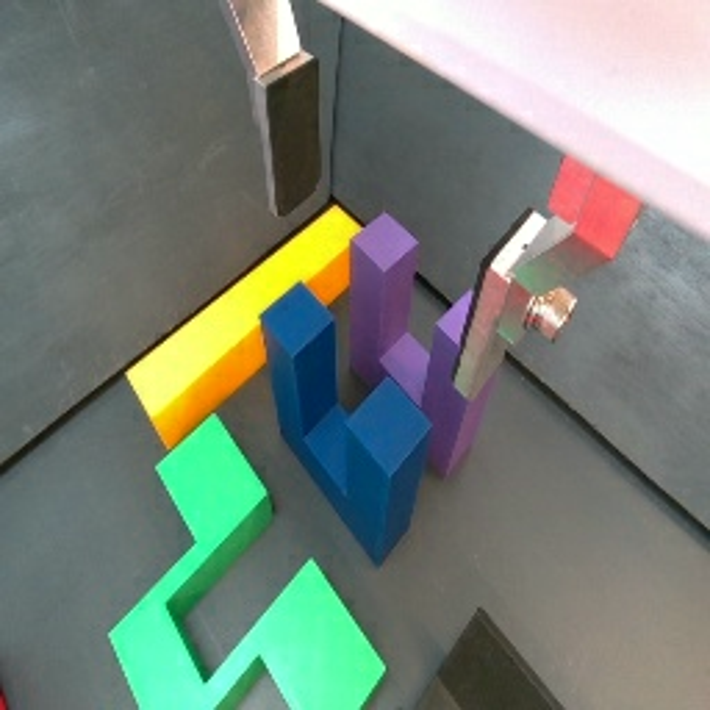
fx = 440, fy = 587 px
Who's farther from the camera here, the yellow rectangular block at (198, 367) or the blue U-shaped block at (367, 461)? The yellow rectangular block.
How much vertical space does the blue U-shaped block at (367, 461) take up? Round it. 10 centimeters.
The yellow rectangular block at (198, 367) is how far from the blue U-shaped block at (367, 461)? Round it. 15 centimeters.
